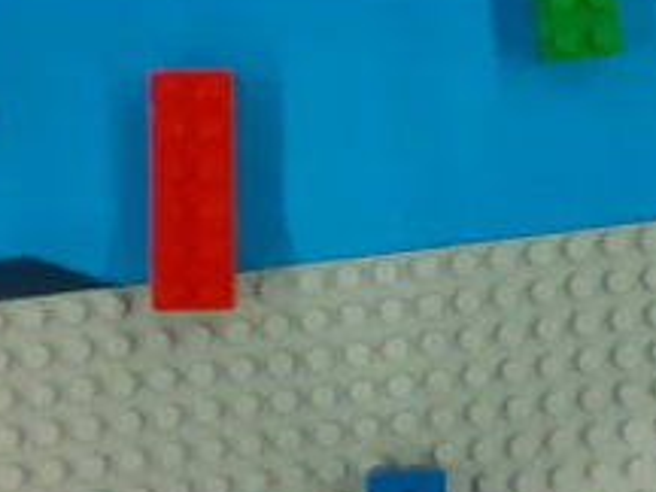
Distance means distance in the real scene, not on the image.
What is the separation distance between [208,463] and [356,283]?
0.157 feet

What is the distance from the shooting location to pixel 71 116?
0.919ft

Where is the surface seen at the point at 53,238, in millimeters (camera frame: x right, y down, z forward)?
(-56, -2, 283)

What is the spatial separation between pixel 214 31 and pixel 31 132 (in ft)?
0.14

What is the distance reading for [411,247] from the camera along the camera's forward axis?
0.28 meters

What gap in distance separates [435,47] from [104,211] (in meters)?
0.07

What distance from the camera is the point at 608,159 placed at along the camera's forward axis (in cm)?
28.3

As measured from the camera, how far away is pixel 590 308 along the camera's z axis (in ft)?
0.93

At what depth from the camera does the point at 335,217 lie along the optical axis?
283mm

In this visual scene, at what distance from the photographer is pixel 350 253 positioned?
0.28m

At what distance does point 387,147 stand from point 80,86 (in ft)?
0.21

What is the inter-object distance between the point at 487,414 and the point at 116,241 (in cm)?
8.4

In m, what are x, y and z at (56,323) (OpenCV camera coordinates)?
(-0.055, 0.016, 0.283)

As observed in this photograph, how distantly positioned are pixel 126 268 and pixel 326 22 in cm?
6.5

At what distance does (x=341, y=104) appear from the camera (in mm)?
281

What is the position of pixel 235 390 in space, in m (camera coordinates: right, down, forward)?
(-0.019, 0.029, 0.285)

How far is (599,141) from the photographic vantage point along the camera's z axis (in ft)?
0.93

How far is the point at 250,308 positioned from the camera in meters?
0.28
